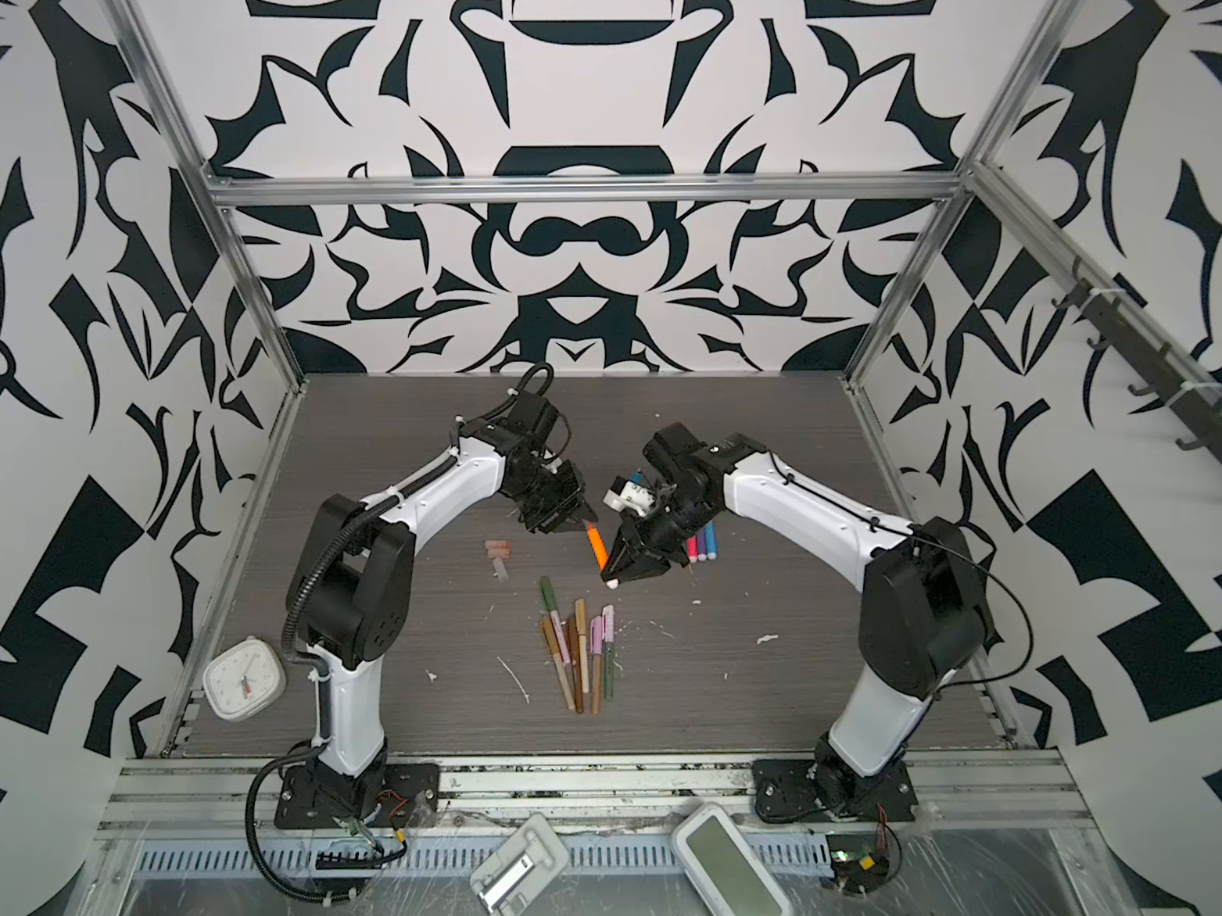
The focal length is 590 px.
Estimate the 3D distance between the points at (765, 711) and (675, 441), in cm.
40.8
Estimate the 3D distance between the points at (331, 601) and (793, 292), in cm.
99.1
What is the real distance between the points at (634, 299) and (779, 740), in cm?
77.0
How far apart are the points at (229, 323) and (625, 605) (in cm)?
83.7
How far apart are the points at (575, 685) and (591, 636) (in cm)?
7.3
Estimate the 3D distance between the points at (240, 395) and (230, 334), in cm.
11.2
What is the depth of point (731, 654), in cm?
87.0
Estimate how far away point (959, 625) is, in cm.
49.5
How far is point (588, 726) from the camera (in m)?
0.812
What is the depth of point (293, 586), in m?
0.528
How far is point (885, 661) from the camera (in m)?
0.507
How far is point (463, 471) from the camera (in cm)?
62.3
